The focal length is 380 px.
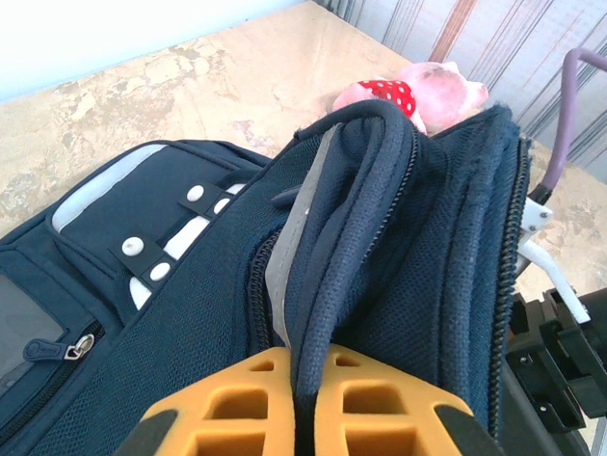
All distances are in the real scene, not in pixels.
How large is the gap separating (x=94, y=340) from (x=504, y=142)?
266 mm

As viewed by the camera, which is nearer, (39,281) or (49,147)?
(39,281)

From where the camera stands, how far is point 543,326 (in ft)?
0.64

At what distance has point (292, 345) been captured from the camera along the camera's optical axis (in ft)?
0.24

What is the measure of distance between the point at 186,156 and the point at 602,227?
57.3cm

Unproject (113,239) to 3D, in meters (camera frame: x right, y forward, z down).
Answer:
(-0.147, 0.289, 0.009)

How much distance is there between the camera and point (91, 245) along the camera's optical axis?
284 mm

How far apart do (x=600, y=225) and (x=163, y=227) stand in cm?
59.0

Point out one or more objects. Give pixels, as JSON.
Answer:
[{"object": "backpack", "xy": [216, 276]}]

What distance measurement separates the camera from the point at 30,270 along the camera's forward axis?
0.896 ft

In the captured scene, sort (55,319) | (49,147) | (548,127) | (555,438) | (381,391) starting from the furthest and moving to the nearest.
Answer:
1. (548,127)
2. (49,147)
3. (55,319)
4. (555,438)
5. (381,391)

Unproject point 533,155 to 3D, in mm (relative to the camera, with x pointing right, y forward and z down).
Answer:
(370, 607, -116)

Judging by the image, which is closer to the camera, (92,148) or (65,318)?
(65,318)

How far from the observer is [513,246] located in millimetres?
82

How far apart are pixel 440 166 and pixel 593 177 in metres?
0.67

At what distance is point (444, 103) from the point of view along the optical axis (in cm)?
52.0

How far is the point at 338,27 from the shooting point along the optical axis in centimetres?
72.3

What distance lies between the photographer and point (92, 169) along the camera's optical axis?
0.41 metres
